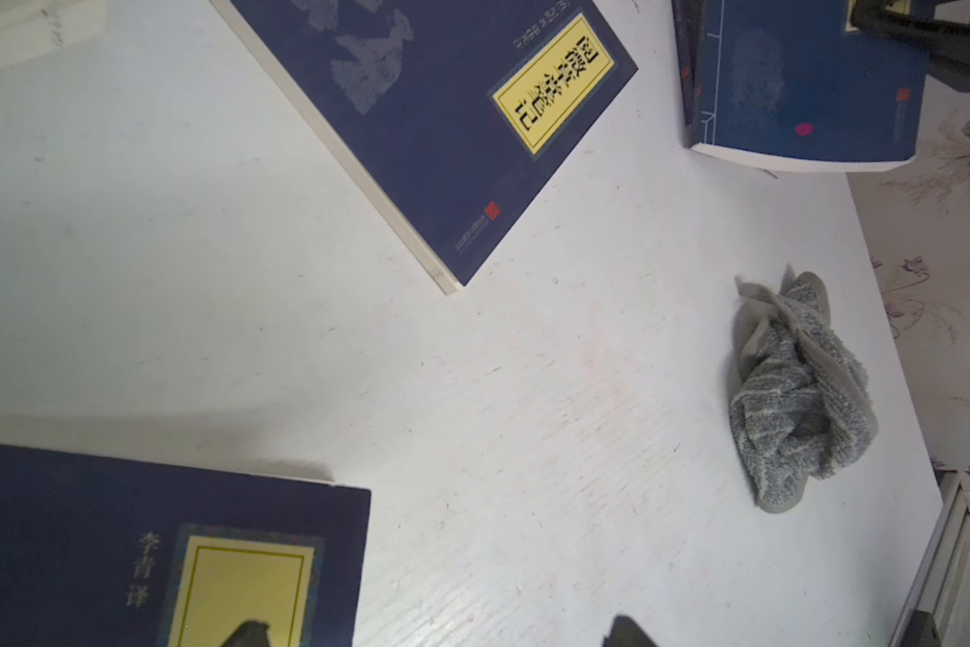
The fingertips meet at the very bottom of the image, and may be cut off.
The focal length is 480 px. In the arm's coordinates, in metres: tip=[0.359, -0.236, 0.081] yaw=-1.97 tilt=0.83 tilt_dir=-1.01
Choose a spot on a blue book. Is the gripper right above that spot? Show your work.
Blue book: pixel (809, 93)
Spot straight below the gripper: (362, 595)
Offset right in the image ≈ 0.301 m
Offset up in the image ≈ 0.257 m
Image right, in the arm's axes = (cos(yaw), sin(yaw)) = (cos(-1.97), sin(-1.97)) = (-0.389, -0.921)
Image up, in the arm's axes = (-sin(yaw), cos(yaw)) = (0.921, -0.389)
Move = offset right × image right + offset up × image up = 0.301 × (-0.389, -0.921) + 0.257 × (0.921, -0.389) = (0.120, -0.377) m
Goal = tip + move = (0.359, -0.236) + (0.120, -0.377) = (0.479, -0.613) m
Distance to move = √(0.120² + (-0.377)²) = 0.396 m
Lined up (within 0.02 m)? 0.396 ≥ 0.02, so no
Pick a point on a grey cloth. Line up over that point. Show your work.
Grey cloth: pixel (804, 424)
Spot straight below the gripper: (362, 595)
Offset right in the image ≈ 0.284 m
Offset up in the image ≈ 0.053 m
Image right, in the arm's axes = (cos(yaw), sin(yaw)) = (cos(-1.97), sin(-1.97)) = (-0.389, -0.921)
Image up, in the arm's axes = (-sin(yaw), cos(yaw)) = (0.921, -0.389)
Move = offset right × image right + offset up × image up = 0.284 × (-0.389, -0.921) + 0.053 × (0.921, -0.389) = (-0.062, -0.282) m
Goal = tip + move = (0.359, -0.236) + (-0.062, -0.282) = (0.297, -0.518) m
Distance to move = √((-0.062)² + (-0.282)²) = 0.289 m
Already lined up (within 0.02 m)? 0.289 ≥ 0.02, so no
